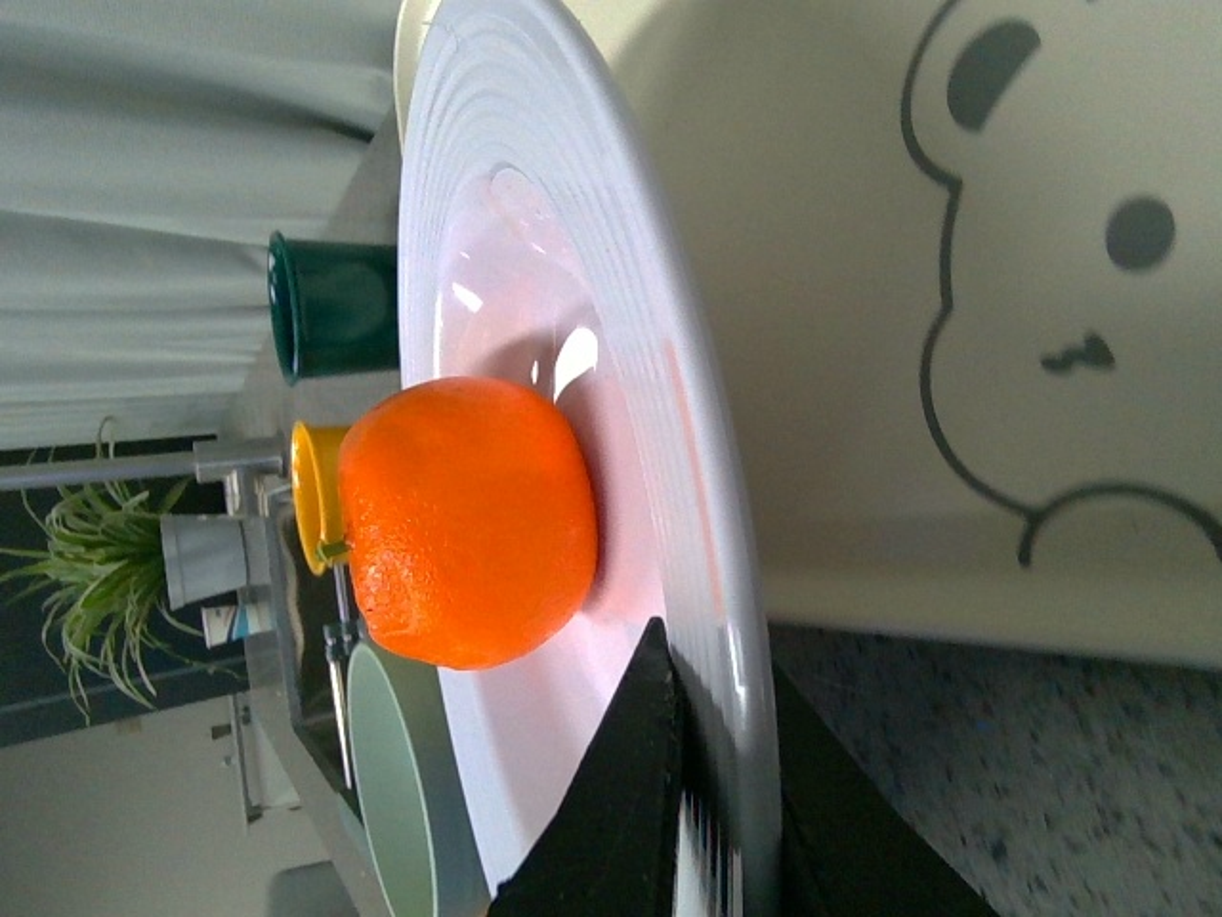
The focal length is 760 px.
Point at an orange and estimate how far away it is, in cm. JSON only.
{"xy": [464, 482], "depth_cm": 15.5}
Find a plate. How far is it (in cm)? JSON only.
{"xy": [545, 281], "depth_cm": 17.0}
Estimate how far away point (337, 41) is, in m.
0.358
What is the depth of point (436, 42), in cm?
14.1
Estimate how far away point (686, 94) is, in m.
0.189
